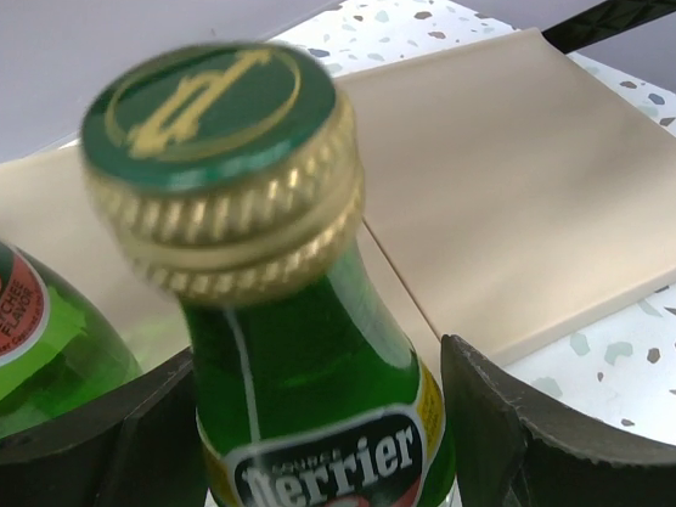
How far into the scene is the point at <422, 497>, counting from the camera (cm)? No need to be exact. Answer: Around 10 cm.
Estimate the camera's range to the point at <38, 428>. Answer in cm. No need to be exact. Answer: Around 8 cm.
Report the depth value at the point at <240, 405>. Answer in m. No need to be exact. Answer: Around 0.08 m.
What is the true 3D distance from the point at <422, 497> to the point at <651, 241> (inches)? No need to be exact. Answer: Around 10 in.
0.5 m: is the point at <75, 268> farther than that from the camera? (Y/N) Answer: N.
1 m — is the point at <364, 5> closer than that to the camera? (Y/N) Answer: Y.
